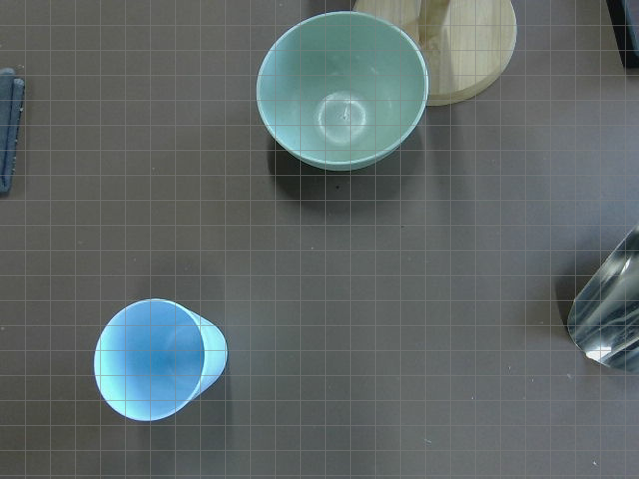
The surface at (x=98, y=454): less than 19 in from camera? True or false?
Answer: True.
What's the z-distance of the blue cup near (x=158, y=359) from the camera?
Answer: 14.7 in.
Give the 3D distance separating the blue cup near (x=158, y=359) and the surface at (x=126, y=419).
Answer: 2.2 in.
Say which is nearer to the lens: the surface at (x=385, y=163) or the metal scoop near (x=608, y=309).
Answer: The metal scoop near (x=608, y=309).
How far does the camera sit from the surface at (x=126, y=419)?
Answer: 14.7 in.
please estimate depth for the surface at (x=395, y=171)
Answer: 15.8 in.
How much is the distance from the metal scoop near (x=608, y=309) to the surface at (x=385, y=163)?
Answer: 8.1 in.
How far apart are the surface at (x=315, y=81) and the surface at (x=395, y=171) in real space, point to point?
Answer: 4.2 in.
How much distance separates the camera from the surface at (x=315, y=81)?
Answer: 16.0 in.
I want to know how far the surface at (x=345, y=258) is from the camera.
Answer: 15.2 in.
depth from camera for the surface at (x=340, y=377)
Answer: 14.4 in.
